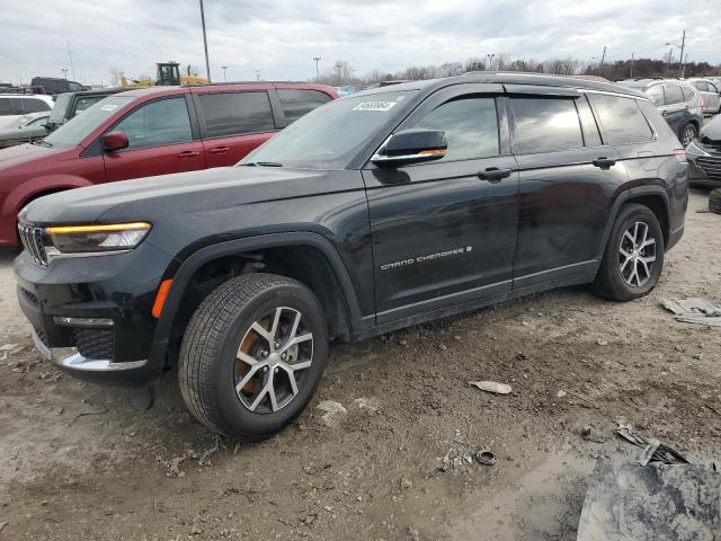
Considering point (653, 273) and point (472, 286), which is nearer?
point (472, 286)

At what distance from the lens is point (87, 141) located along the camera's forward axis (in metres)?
5.78

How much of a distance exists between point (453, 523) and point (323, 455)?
27.9 inches

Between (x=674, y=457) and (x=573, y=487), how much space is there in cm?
47

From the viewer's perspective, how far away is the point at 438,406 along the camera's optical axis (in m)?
2.97

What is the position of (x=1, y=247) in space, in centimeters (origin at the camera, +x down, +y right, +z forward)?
(-27, -414, 618)

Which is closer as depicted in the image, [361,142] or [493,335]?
[361,142]

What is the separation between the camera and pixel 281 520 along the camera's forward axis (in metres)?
2.17

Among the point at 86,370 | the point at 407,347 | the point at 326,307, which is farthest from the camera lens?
the point at 407,347

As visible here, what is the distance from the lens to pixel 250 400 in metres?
2.60

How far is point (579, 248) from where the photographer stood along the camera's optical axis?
3904 mm

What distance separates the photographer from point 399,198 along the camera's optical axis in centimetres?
298

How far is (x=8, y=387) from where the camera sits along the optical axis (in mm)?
3328

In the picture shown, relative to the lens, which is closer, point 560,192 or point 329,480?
point 329,480

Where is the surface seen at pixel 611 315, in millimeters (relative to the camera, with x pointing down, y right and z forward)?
(344, 1938, 4141)

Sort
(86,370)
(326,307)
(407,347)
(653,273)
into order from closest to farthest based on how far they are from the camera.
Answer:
1. (86,370)
2. (326,307)
3. (407,347)
4. (653,273)

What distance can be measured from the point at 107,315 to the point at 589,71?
74.7 meters

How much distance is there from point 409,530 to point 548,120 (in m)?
2.90

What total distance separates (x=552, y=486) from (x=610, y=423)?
0.64 metres

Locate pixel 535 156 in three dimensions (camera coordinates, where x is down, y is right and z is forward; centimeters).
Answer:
(-77, 118, 361)

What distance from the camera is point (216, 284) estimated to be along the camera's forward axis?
9.14 feet

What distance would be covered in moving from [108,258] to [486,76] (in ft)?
8.48

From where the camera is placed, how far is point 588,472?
7.91 feet
